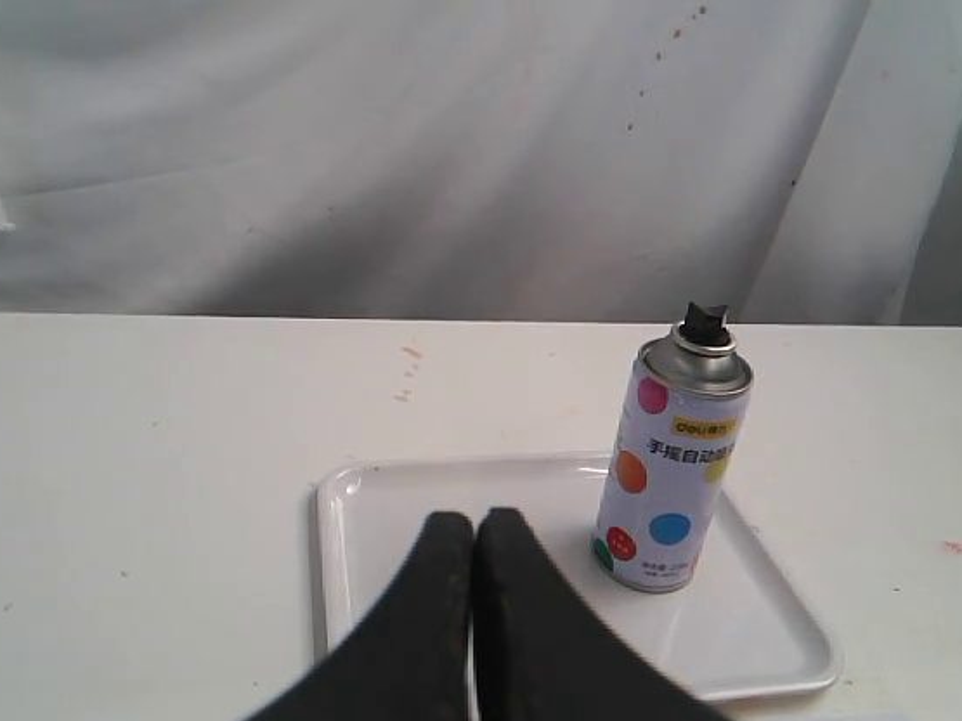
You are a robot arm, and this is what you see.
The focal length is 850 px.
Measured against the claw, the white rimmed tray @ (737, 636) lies right.
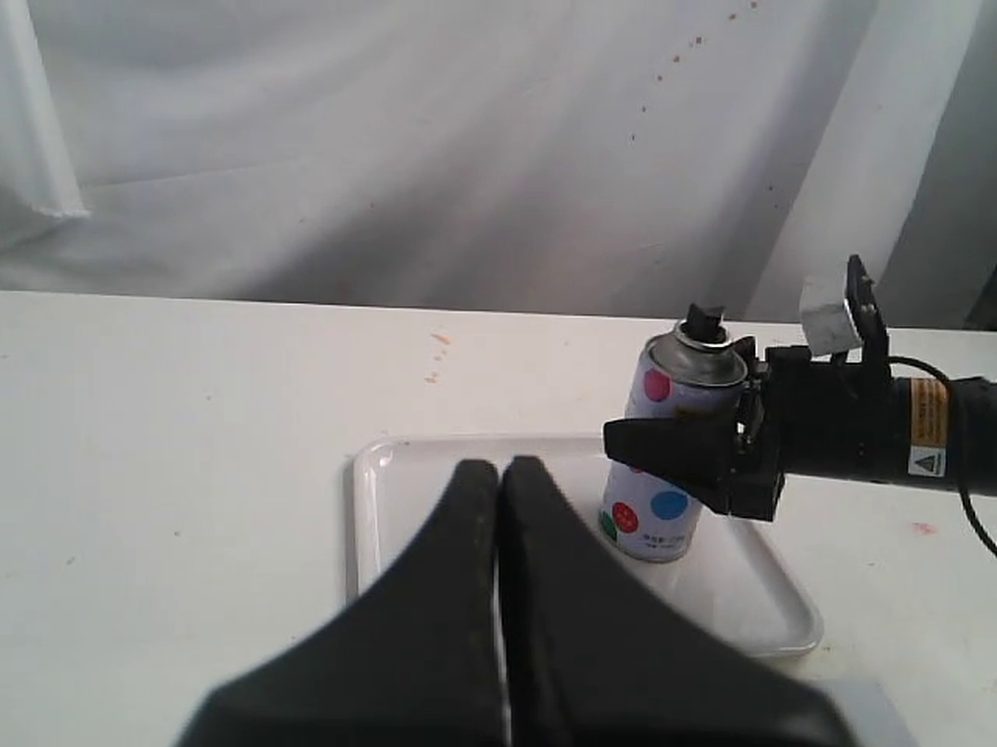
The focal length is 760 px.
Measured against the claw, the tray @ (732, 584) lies right.
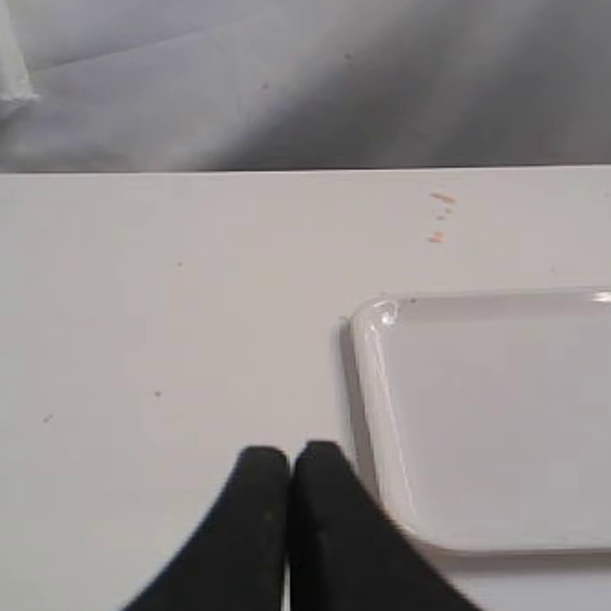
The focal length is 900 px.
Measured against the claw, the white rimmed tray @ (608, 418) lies right.
